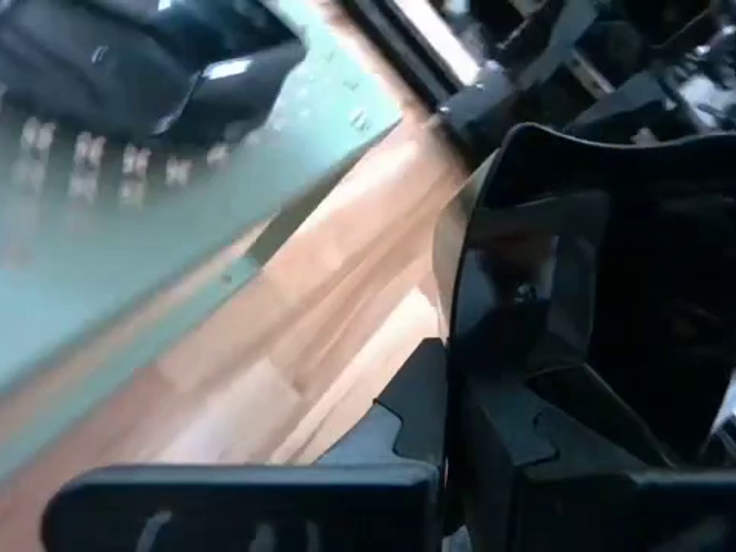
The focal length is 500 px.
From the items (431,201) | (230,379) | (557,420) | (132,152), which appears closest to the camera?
(557,420)

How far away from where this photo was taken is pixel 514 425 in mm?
67

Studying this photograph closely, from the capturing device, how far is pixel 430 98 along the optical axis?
547 mm

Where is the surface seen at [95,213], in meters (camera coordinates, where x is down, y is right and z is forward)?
(-0.016, -0.072, 0.137)

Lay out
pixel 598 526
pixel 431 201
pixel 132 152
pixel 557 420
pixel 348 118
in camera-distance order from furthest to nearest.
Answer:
pixel 431 201
pixel 348 118
pixel 132 152
pixel 557 420
pixel 598 526

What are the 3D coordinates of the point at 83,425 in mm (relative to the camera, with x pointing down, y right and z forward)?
(71, -135, 246)

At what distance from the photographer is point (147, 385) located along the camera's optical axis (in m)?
0.270

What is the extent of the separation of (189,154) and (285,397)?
0.611 feet

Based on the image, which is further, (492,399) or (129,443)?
(129,443)

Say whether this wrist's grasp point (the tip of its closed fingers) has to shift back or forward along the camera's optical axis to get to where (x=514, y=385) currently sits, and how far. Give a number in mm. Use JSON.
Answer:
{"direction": "back", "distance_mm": 29}

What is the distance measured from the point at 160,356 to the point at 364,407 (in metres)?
0.133

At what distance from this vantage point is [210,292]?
313 millimetres

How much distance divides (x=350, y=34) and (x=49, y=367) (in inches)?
19.18

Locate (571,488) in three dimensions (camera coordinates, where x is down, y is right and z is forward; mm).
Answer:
(21, 20, 47)

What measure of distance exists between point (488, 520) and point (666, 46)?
1.096 ft

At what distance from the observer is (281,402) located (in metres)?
0.308

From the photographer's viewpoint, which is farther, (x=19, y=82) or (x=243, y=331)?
(x=243, y=331)

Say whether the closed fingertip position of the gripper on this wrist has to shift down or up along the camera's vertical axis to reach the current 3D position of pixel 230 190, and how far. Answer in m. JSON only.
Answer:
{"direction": "up", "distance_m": 0.048}

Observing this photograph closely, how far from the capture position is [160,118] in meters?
0.143

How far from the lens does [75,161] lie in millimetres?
140

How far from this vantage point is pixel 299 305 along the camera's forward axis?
34.7 centimetres

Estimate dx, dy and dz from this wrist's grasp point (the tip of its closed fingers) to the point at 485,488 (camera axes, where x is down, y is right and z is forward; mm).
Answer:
(12, -1, -35)

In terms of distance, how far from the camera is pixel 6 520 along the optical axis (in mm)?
216

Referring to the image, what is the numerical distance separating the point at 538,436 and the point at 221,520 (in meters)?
0.043

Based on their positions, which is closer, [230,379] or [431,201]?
[230,379]

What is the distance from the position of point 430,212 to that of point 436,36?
0.270 metres

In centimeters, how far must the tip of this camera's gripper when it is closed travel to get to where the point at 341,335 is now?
25.2
